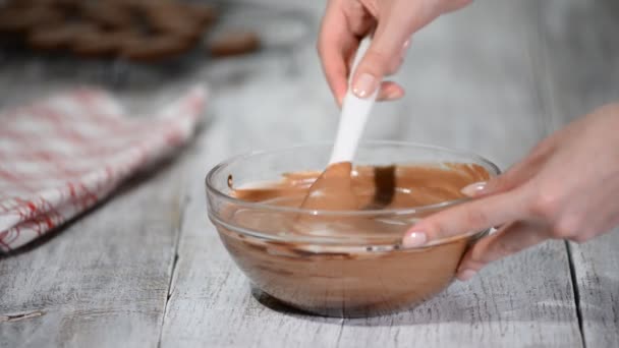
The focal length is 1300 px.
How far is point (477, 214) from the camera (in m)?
0.673
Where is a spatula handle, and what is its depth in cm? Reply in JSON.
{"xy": [352, 115], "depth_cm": 77.2}
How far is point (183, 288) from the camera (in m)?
0.788
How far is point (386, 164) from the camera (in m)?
0.812
